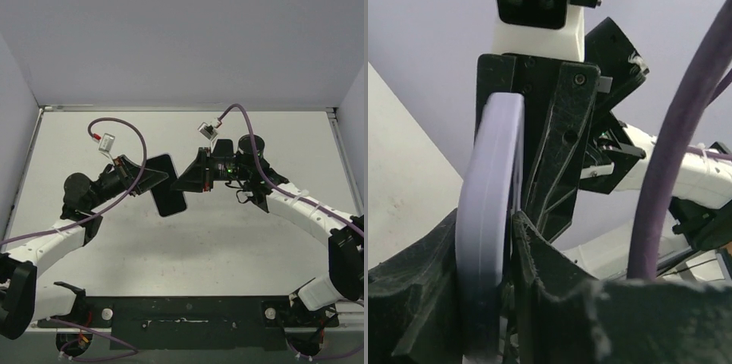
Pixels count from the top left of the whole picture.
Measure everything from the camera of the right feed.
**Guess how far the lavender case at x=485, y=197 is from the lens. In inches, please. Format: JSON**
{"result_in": 3.9}

